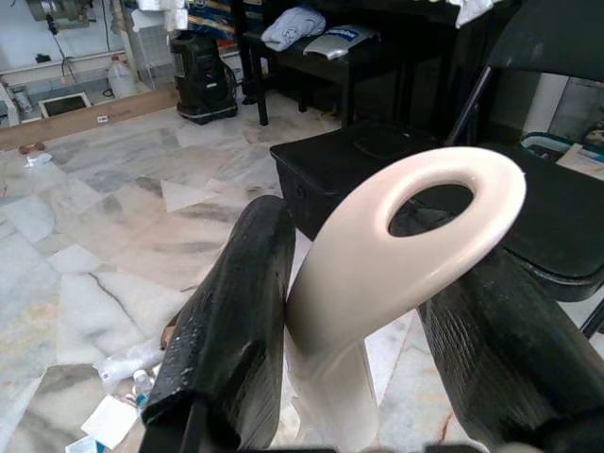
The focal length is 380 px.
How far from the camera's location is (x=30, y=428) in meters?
0.829

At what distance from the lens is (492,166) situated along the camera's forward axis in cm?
6.9

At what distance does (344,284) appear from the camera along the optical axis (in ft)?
0.229

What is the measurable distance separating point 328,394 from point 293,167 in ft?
3.585

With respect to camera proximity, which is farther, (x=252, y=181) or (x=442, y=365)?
(x=252, y=181)

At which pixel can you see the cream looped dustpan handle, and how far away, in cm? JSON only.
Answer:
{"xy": [415, 245], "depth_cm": 6.3}

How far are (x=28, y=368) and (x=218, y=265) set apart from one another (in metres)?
1.147

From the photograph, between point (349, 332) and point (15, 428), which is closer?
point (349, 332)

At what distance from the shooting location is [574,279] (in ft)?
1.800

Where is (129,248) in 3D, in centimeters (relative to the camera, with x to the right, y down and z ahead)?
(-56.6, 9.4, 126.0)

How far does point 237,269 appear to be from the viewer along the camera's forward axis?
0.064m

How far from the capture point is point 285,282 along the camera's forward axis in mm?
68

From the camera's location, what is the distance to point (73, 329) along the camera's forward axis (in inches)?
40.05

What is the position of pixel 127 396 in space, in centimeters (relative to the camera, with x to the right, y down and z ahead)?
(-38.5, 39.4, 84.6)

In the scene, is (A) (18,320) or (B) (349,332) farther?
(A) (18,320)

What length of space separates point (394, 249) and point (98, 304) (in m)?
1.199

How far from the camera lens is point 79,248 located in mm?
1274

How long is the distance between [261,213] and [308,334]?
0.085 feet
